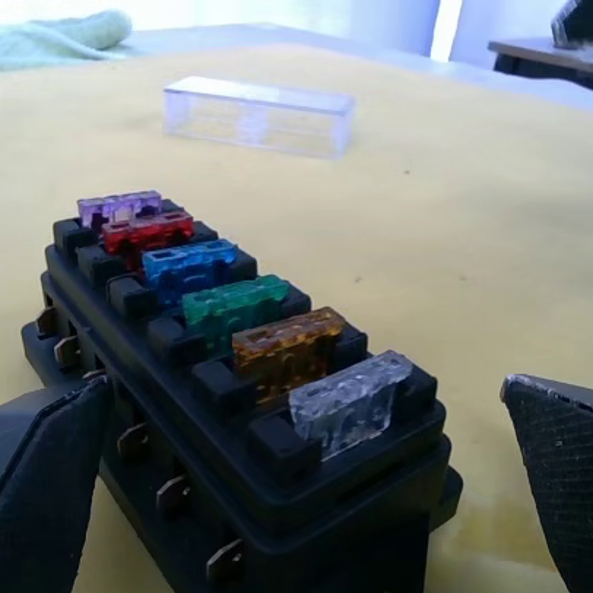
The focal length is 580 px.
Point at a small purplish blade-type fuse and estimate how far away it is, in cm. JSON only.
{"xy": [341, 409], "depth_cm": 8.6}
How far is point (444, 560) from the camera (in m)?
0.107
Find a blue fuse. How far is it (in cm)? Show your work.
Location: (178, 270)
Opposite edges: (147, 280), (227, 267)
Apparent size = sqrt((227 - 147)^2 + (280 - 267)^2) = 81 px
True size: about 1.7 cm
Depth = focal length * true size / apparent size = 580 * 1.7 / 81 = 12.2 cm
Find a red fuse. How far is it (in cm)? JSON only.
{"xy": [133, 237], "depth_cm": 13.1}
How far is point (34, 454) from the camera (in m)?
0.072
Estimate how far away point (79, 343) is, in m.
0.129
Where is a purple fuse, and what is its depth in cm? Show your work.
Location: (117, 208)
Opposite edges: (79, 213), (161, 202)
Apparent size = sqrt((161 - 79)^2 + (213 - 202)^2) = 83 px
True size: about 2.1 cm
Depth = focal length * true size / apparent size = 580 * 2.1 / 83 = 14.7 cm
